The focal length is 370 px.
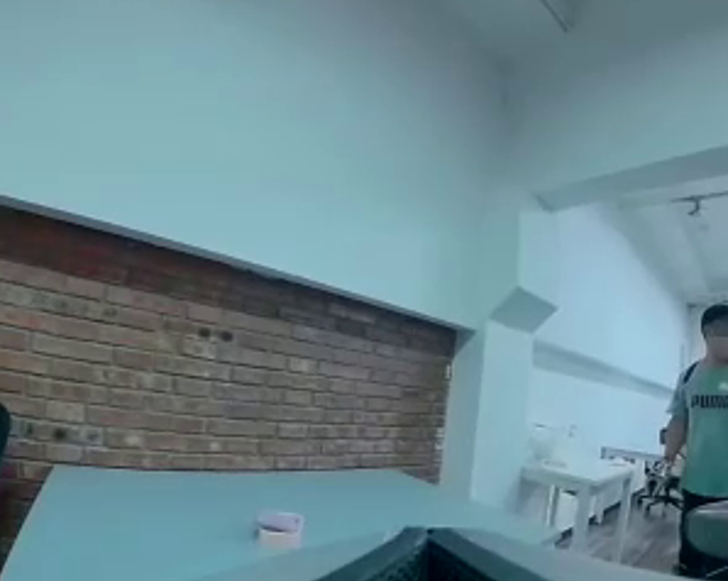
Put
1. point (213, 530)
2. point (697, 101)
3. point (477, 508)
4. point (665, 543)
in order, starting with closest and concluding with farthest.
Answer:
point (213, 530)
point (477, 508)
point (697, 101)
point (665, 543)

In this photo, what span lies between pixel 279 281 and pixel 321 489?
2.328 ft

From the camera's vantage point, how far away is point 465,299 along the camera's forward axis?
162.4 cm

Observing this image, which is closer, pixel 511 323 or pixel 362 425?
pixel 362 425

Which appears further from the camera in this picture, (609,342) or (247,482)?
(609,342)

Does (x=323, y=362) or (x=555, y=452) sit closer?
(x=323, y=362)

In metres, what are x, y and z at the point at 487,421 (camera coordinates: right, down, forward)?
(0.550, 0.583, 1.519)

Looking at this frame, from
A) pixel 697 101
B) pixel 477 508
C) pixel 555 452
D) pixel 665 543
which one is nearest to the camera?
pixel 477 508

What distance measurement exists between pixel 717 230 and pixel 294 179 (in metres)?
4.02

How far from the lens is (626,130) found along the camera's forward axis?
53.41 inches

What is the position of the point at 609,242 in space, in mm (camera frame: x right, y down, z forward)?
(2040, -462, 2722)

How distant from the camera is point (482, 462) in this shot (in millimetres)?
1473

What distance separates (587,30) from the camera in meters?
1.65

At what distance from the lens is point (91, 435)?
0.90 meters

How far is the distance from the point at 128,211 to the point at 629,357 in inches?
140.36

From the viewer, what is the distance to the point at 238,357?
117.9cm

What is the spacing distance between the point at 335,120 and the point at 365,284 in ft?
2.04

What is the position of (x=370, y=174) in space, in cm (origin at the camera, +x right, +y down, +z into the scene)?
(1.8, -44.4, 141.0)

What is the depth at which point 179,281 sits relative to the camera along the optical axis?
1.11 metres

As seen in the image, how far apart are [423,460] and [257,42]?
1.80 meters

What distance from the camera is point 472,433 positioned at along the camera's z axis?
4.901 feet

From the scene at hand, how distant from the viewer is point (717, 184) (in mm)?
2180

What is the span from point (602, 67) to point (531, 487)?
229.2 centimetres
